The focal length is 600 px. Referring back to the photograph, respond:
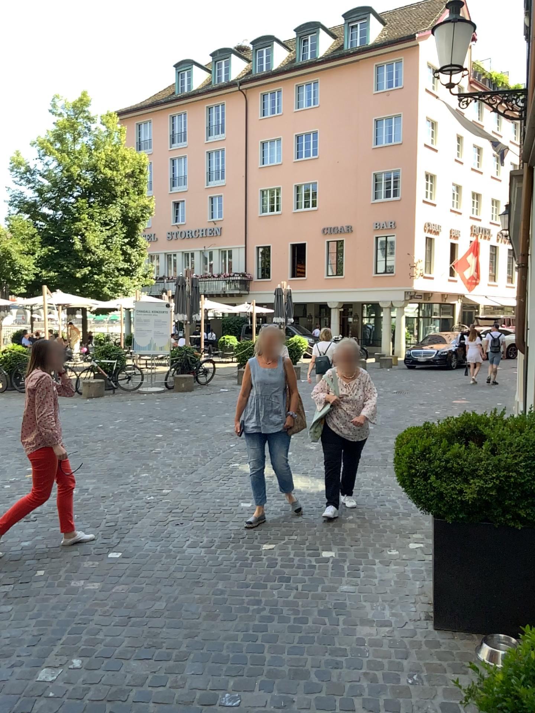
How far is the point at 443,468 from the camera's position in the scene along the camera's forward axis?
124 inches

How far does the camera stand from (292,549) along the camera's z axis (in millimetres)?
4344

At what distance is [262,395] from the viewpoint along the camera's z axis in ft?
15.9

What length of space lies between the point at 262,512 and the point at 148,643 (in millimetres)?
1826

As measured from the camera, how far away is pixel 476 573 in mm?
3125

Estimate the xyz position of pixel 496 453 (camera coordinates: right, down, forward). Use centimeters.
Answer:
(116, 51, 303)

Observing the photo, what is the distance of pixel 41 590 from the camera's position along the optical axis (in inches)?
145

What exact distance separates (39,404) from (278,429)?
1860mm

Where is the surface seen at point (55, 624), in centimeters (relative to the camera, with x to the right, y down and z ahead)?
(-117, 148, 327)

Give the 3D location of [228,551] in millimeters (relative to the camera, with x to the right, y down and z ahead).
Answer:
(-290, 1422, 4293)

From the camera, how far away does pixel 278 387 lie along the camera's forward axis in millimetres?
4812

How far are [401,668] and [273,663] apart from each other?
23.8 inches

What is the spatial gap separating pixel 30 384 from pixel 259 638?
2.42 metres

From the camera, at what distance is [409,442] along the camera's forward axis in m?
3.38

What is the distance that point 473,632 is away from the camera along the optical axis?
309cm

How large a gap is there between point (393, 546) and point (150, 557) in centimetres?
176

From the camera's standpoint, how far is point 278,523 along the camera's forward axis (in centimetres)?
488
